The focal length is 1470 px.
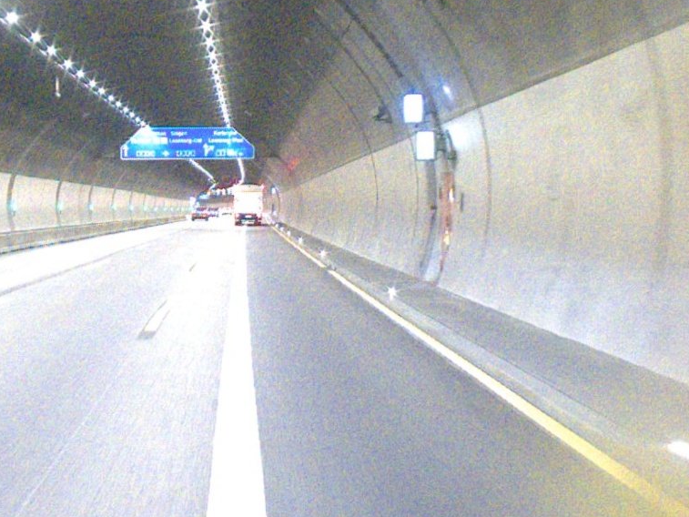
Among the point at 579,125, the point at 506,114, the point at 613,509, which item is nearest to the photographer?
the point at 613,509

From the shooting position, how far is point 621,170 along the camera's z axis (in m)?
16.0

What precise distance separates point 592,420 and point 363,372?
3.85 meters

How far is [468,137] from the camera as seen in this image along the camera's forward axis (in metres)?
25.9

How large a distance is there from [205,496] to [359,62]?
28.2m

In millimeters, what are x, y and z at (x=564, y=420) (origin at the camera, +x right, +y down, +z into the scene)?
(1667, 1170, 11293)

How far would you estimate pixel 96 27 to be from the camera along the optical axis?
186 feet

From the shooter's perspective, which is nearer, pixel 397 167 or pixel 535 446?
pixel 535 446

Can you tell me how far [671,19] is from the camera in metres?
13.4

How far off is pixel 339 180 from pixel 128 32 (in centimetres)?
1039

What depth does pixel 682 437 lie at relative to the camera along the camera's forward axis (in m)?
9.78

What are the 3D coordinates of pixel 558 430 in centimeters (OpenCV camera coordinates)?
(153, 117, 1068)

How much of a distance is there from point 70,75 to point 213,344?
51646mm

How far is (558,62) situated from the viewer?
59.0 feet

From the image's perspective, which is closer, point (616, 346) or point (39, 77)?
point (616, 346)

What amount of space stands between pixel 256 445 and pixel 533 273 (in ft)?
35.0

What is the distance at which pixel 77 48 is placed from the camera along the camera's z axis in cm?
6074

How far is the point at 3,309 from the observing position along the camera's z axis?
21.5 meters

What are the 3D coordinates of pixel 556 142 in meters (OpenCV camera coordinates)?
(2.72, -1.43, 18.99)

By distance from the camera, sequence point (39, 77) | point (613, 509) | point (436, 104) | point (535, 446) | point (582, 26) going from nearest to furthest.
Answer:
point (613, 509) < point (535, 446) < point (582, 26) < point (436, 104) < point (39, 77)

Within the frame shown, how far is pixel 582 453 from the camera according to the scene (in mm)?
9650

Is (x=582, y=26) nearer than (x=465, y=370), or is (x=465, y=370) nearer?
(x=465, y=370)

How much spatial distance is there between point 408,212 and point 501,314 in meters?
15.6
